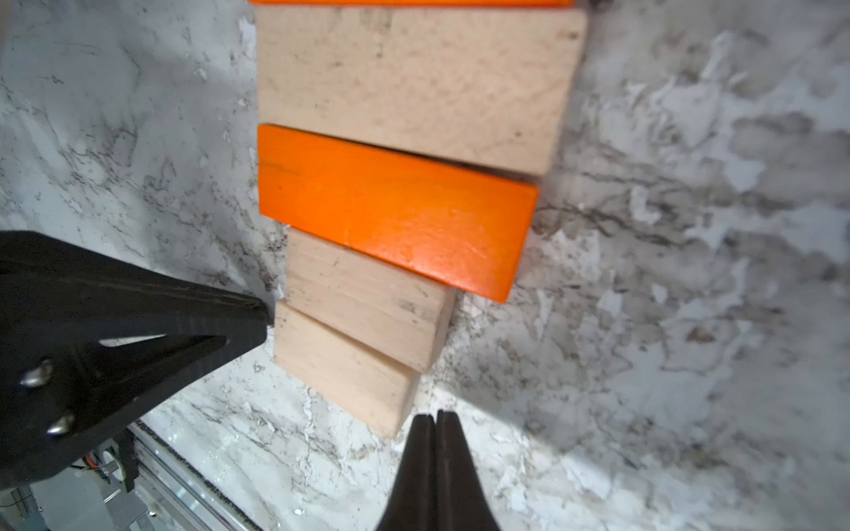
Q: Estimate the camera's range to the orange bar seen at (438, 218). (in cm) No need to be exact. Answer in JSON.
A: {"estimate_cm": 8}
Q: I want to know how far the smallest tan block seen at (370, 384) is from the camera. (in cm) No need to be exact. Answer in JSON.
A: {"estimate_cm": 10}
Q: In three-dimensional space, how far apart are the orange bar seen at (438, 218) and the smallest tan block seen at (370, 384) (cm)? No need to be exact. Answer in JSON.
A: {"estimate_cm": 6}
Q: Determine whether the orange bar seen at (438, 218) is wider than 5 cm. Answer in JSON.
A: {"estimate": false}
